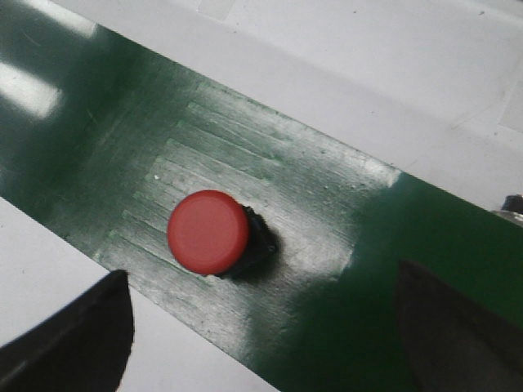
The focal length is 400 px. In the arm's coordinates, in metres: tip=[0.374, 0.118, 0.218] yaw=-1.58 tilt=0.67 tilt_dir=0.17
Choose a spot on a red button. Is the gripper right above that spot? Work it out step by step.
Red button: pixel (207, 228)
Spot straight below the gripper: (298, 302)
Offset right in the picture ≈ -0.032 m
Offset up in the picture ≈ 0.030 m
Picture right, in the arm's axes = (cos(yaw), sin(yaw)) = (cos(-1.58), sin(-1.58)) = (-0.009, -1.000)
Picture up, in the arm's axes = (-sin(yaw), cos(yaw)) = (1.000, -0.009)
Move = offset right * picture right + offset up * picture up = -0.032 * (-0.009, -1.000) + 0.030 * (1.000, -0.009) = (0.030, 0.032) m
Target = tip + move = (0.374, 0.118) + (0.030, 0.032) = (0.404, 0.150) m
Distance to move = sqrt(0.030^2 + 0.032^2) = 0.044 m
Lined up (within 0.02 m)? 0.044 >= 0.02, so no
